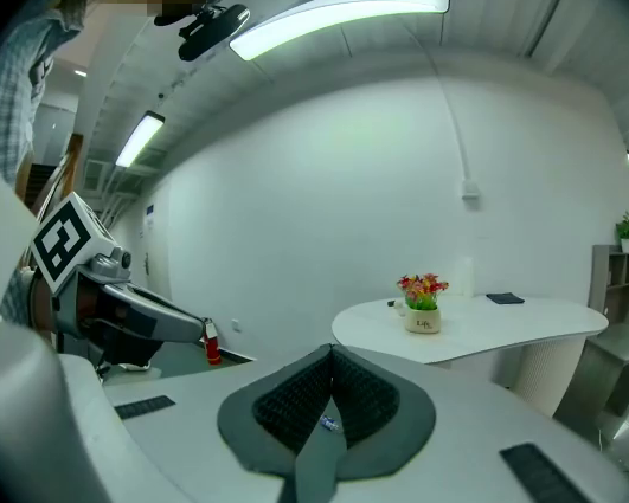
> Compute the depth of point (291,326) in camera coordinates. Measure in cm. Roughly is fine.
122 cm.
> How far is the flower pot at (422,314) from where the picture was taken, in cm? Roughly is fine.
48 cm.
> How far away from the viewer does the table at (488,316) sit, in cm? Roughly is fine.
48 cm.
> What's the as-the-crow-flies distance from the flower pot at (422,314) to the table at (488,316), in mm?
332 mm.
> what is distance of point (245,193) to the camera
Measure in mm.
1384 mm.
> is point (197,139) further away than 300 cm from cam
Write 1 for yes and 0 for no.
0
